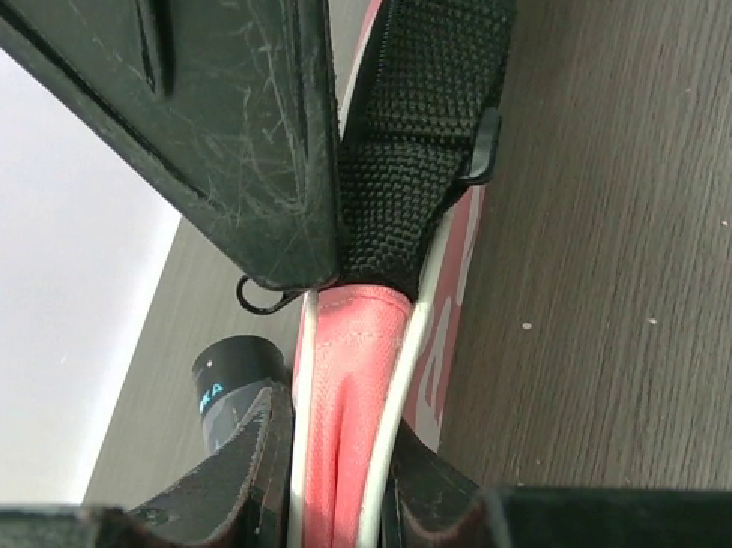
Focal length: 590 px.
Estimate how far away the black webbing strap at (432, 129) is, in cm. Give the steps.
Physical size ≈ 2.0 cm
Endpoints: (362, 104), (473, 144)
Size in the image = √((473 − 362)² + (144 − 104)²) = 118 px
Distance = focal length × physical size ÷ size in the image = 590 × 2.0 ÷ 118 = 10.0 cm
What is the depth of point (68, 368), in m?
0.668
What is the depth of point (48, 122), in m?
0.643
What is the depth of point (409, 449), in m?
0.104
